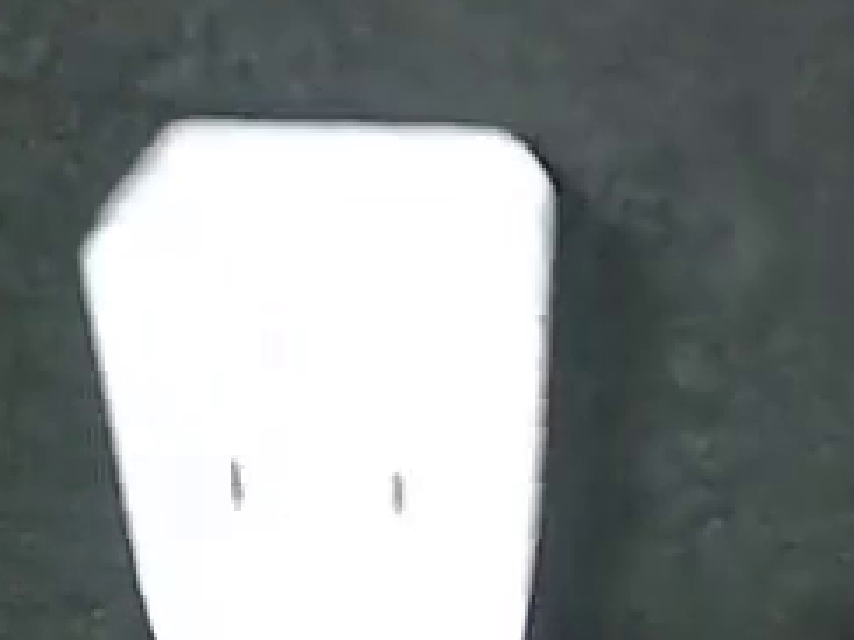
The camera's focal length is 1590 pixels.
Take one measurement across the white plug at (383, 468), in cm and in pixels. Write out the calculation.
Physical size ≈ 3.3 cm
Endpoints: (121, 462), (541, 473)
Apparent size = √((541 − 121)² + (473 − 462)²) = 420 px
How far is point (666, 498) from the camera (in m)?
0.134
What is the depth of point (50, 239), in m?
0.132
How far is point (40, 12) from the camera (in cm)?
12.1
